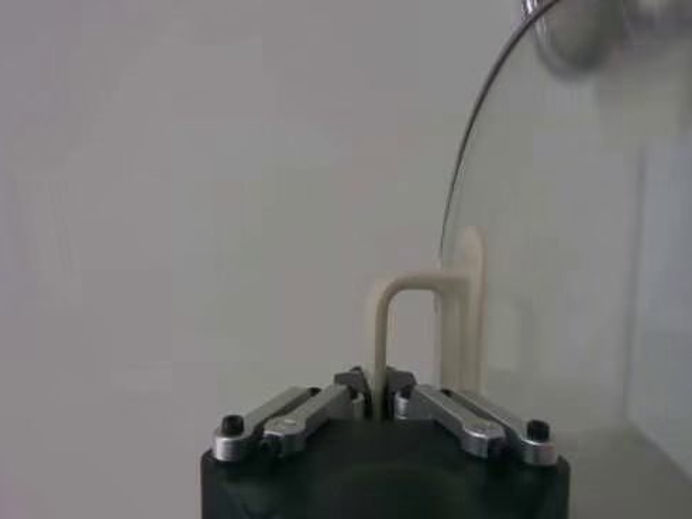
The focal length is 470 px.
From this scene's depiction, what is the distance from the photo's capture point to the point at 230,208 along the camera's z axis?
574mm

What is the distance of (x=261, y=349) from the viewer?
1.960 ft

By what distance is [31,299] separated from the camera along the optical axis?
607 mm

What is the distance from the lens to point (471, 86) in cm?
53.8

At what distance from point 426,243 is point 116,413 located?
46.7cm

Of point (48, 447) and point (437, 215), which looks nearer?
point (437, 215)

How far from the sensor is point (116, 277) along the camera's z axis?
0.59 m

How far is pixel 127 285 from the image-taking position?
595 mm

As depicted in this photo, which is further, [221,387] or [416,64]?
[221,387]

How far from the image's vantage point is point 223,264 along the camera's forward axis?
584 mm

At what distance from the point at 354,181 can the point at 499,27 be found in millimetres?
240

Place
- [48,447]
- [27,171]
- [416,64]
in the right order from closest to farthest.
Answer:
[416,64], [27,171], [48,447]

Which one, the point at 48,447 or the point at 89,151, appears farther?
the point at 48,447

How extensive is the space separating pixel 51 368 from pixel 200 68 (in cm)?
43.6

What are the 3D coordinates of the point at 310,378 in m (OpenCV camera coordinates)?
(-0.045, 0.154, 0.600)

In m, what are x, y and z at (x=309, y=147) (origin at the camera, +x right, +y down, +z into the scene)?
(-0.044, -0.134, 0.557)

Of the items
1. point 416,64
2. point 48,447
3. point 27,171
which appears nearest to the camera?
point 416,64

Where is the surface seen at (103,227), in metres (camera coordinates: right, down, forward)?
(-0.306, -0.040, 0.588)

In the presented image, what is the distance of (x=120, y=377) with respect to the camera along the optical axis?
61.3 centimetres

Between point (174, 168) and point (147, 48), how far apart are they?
142 mm

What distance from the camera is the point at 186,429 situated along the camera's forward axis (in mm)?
618

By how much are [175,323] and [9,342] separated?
230 millimetres

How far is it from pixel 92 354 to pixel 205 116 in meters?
0.34
